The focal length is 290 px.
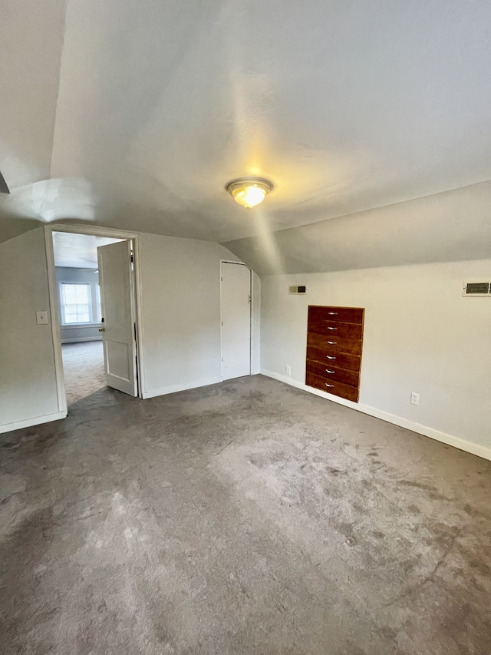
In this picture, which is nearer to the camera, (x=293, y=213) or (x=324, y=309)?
(x=293, y=213)

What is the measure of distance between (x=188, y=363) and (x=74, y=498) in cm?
238

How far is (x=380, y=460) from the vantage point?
2.57 meters

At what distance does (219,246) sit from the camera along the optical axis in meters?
4.41

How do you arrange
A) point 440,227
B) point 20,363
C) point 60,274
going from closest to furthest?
point 440,227, point 20,363, point 60,274

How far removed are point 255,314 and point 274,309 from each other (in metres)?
0.41

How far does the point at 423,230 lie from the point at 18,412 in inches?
172

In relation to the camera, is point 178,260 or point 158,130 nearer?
point 158,130

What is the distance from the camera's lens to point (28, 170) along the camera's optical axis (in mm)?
1551

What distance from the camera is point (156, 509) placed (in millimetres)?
1983

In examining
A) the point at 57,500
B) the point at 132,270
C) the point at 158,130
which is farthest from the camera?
the point at 132,270

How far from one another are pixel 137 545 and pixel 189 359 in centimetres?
277

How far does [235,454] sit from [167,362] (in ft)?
6.22

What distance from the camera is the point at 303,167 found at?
68.1 inches

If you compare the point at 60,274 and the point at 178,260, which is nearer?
the point at 178,260

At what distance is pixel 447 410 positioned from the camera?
9.32ft

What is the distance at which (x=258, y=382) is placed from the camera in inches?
185

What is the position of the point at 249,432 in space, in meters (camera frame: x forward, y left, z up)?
(3.07, -0.04, -1.11)

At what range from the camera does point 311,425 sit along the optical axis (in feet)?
10.7

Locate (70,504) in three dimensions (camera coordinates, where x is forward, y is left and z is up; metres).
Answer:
(2.02, 1.21, -1.23)

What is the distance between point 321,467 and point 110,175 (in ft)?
8.82

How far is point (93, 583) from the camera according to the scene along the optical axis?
4.84ft

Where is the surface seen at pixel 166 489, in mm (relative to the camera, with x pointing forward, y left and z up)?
(2184, 588, -1211)
